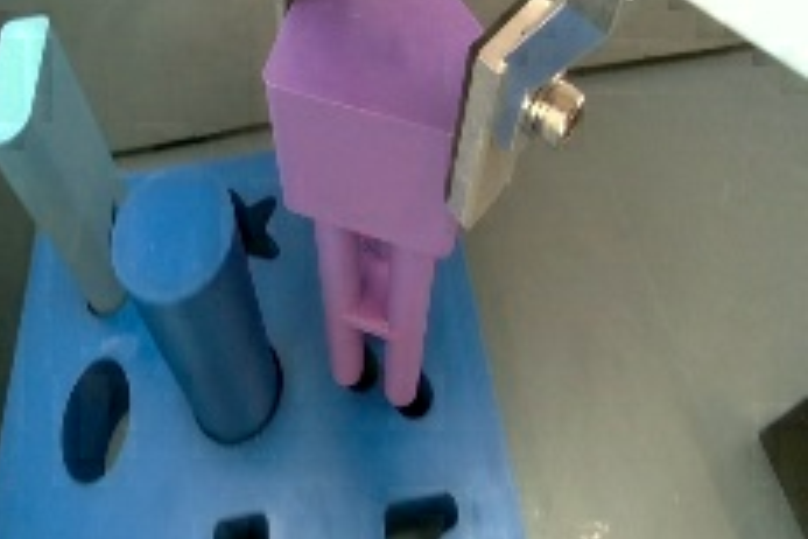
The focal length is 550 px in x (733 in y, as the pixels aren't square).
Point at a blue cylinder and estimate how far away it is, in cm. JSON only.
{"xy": [201, 302], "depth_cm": 17.3}
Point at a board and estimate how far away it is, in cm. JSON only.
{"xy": [124, 537], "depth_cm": 23.2}
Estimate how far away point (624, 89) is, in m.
0.403
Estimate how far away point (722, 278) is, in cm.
33.1
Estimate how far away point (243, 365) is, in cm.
21.2
